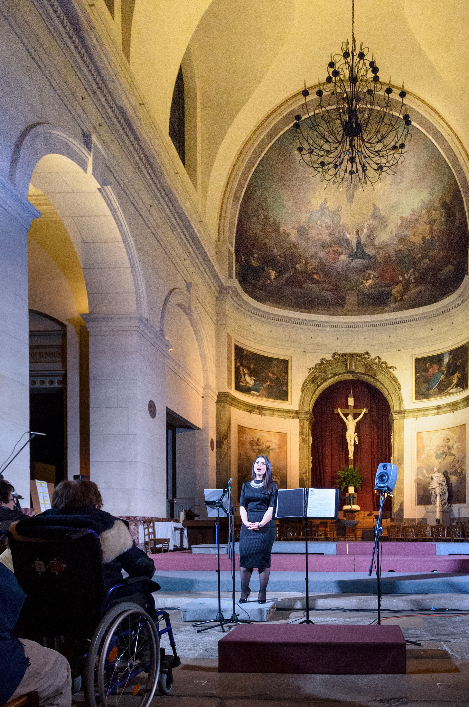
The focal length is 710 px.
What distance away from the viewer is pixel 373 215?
22141 millimetres

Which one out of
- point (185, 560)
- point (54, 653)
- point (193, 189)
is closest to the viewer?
point (54, 653)

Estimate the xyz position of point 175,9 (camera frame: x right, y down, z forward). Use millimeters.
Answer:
(-1057, -6192, 12719)

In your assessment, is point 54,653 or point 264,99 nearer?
point 54,653

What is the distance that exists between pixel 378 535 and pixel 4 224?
4.68 m

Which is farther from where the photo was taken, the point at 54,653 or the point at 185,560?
the point at 185,560

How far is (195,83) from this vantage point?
55.7 feet

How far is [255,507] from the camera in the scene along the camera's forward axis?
650 centimetres

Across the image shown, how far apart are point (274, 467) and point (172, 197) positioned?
1047cm

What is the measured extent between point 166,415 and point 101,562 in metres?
12.8

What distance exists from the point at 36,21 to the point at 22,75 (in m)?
0.78

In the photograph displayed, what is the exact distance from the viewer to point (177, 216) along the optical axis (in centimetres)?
1461

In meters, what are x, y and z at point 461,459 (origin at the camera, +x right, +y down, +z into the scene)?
(6.50, 3.04, 20.25)

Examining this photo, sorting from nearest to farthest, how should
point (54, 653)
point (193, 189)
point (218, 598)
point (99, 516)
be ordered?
point (54, 653)
point (99, 516)
point (218, 598)
point (193, 189)

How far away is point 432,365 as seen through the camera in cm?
2177

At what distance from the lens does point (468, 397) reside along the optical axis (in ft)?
64.7

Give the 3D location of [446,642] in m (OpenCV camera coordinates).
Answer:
(1.57, 2.14, 5.23)

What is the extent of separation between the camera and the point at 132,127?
36.4 ft

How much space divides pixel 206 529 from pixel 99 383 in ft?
19.3

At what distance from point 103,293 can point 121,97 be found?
10.5ft

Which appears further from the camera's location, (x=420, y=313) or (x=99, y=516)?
(x=420, y=313)

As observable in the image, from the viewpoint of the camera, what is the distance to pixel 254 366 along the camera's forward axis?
21562 millimetres

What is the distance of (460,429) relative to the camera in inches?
802
